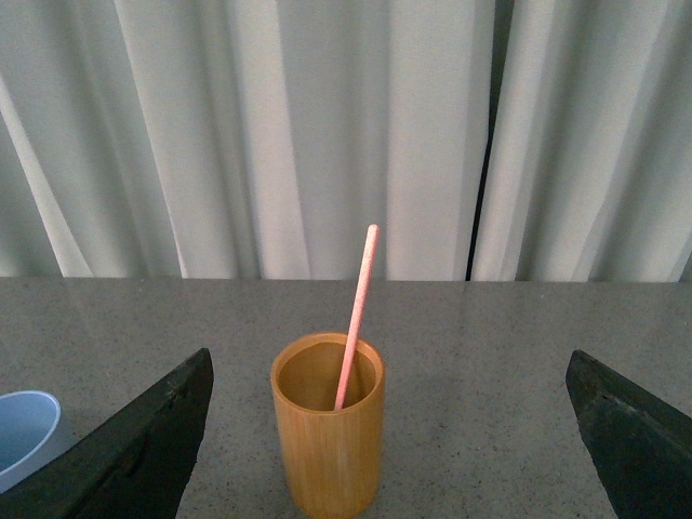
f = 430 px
| gripper tip distance to the chopstick at <358, 319> | 224 millimetres |
